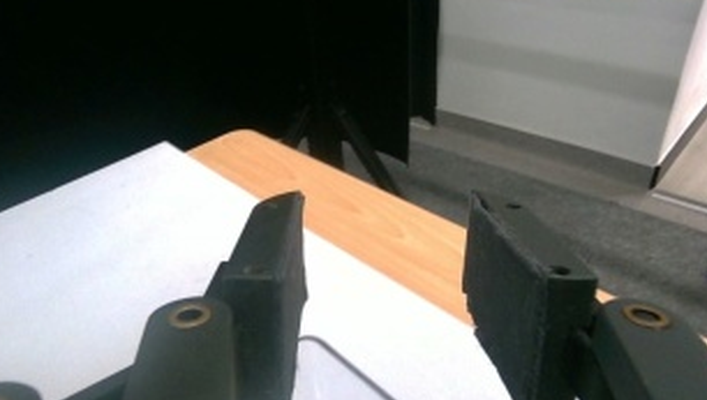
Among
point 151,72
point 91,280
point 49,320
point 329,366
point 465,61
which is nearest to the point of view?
point 329,366

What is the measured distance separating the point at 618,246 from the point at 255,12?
1108 mm

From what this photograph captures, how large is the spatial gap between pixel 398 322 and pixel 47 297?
251 millimetres

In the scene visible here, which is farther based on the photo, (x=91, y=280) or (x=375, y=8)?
(x=375, y=8)

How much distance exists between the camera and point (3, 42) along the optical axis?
808mm

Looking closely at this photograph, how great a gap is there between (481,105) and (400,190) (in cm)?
46.6

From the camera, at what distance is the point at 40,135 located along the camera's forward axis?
90.3cm

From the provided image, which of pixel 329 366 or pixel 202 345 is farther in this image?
pixel 329 366

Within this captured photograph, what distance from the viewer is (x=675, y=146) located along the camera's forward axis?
5.151 feet

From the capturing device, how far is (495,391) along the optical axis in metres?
0.272

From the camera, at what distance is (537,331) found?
0.076 m

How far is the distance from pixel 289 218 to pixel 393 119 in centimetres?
135.4

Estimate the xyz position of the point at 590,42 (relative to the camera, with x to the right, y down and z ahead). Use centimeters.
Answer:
(67.2, -44.7, 144.4)

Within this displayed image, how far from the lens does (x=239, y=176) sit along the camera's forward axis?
512 millimetres

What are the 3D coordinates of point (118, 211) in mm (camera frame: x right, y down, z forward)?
(-208, 10, 437)

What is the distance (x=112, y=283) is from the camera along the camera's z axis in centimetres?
35.9

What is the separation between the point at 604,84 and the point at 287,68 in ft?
2.995

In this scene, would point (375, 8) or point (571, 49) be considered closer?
point (375, 8)

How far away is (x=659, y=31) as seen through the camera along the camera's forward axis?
1.316 meters

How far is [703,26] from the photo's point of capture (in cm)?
131.5

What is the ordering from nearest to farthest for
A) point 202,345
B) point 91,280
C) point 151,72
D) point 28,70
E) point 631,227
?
1. point 202,345
2. point 91,280
3. point 28,70
4. point 151,72
5. point 631,227

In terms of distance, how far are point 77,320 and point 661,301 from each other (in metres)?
1.240

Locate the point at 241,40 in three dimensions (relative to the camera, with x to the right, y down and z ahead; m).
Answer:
(-0.273, -0.388, 1.215)
